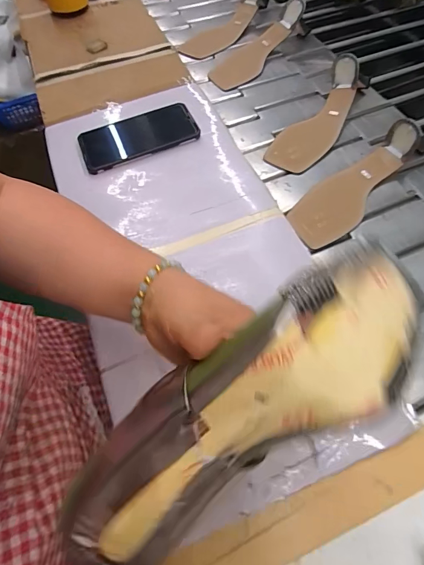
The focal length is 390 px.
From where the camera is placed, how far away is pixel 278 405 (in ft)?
0.71

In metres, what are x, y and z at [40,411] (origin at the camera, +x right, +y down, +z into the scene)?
(-0.128, 0.086, 0.330)

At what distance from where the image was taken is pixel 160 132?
52.2cm

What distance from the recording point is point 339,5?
74.3 cm

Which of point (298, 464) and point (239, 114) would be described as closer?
point (298, 464)

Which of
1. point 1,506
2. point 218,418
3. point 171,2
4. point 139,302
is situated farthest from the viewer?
point 171,2

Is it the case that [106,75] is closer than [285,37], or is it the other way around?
[106,75]

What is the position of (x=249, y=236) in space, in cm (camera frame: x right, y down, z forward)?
(4.6, -6.4, 47.4)

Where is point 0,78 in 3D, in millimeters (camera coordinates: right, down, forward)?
(-482, -468, 792)

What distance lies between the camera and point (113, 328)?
0.42 metres

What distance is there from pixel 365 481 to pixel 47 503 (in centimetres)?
23.4

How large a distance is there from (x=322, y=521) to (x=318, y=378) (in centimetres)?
18.9

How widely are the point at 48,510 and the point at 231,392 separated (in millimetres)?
157

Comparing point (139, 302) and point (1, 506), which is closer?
point (1, 506)

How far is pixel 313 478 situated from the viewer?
14.11 inches

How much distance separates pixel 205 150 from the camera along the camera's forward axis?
51.6cm

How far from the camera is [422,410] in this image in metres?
0.43

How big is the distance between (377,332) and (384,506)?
0.19 metres

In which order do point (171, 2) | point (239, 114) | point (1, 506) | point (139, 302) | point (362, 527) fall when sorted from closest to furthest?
point (1, 506) → point (139, 302) → point (362, 527) → point (239, 114) → point (171, 2)

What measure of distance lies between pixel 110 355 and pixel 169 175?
0.747 ft

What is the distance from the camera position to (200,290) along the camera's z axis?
30.1cm

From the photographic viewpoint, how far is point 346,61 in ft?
1.82

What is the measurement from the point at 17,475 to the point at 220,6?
886mm
